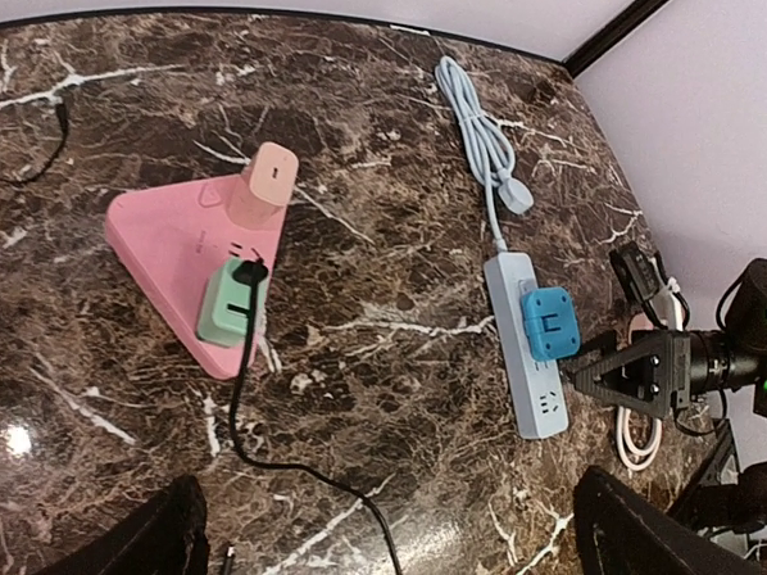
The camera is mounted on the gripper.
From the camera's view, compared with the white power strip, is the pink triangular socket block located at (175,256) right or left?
left
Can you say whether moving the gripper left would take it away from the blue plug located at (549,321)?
yep
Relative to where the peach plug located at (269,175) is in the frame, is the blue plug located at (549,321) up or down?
down
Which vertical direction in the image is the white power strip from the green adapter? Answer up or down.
down
